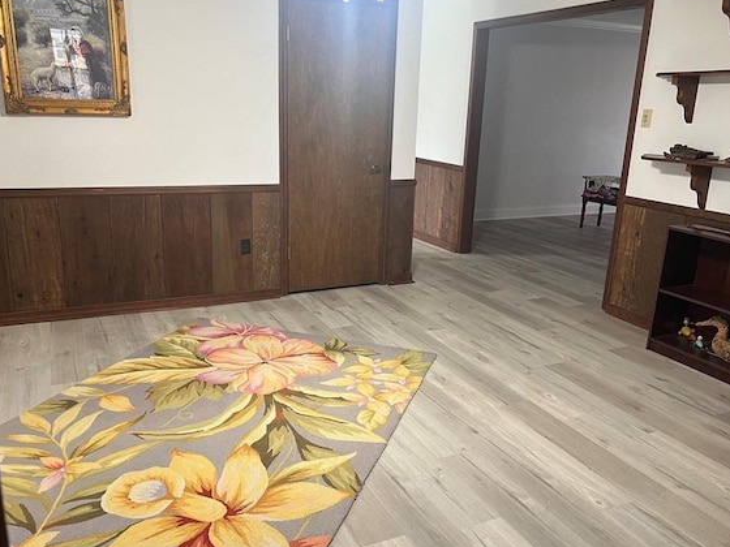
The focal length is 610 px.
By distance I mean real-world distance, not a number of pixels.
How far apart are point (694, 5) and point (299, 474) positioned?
3395 millimetres

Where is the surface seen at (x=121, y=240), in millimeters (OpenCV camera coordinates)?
(-1577, -215, 3945)

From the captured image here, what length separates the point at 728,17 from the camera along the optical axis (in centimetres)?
340

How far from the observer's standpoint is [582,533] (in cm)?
210

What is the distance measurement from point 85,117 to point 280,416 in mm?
2247

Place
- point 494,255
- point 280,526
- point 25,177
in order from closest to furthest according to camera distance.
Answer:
point 280,526 < point 25,177 < point 494,255

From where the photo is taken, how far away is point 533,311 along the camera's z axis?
4.36 metres

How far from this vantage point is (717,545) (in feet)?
6.82

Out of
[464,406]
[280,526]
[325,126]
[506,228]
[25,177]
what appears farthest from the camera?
[506,228]

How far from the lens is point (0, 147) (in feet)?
11.6

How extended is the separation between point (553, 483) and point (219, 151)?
2914 mm

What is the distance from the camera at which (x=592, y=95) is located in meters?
7.80

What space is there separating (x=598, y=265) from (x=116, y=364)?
4.29 metres

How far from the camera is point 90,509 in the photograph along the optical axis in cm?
211

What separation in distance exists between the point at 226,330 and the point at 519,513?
2.23 metres

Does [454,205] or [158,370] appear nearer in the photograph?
[158,370]

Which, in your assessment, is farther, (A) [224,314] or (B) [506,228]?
(B) [506,228]

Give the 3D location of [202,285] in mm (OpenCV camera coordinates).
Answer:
(-1133, 87, 4252)

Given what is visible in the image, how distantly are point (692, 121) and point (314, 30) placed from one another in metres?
2.45

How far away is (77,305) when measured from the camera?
155 inches

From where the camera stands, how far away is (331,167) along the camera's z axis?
4.43 meters

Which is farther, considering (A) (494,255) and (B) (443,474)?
(A) (494,255)

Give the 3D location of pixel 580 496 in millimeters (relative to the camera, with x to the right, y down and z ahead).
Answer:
(807, 837, 2300)
